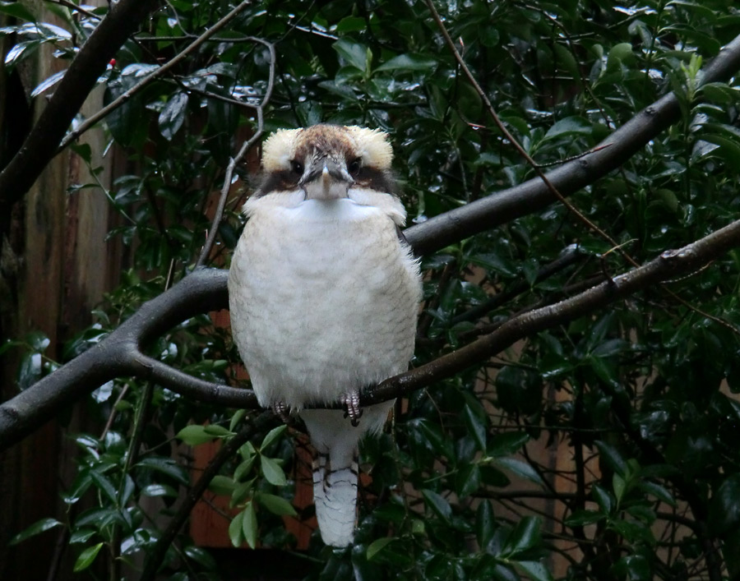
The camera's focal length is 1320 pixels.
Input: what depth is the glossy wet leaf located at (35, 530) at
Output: 51in
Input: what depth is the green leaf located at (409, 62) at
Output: 47in
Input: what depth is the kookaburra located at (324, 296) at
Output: 43in
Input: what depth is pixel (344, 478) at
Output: 50in
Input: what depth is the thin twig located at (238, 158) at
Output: 45in
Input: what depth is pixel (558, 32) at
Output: 54in
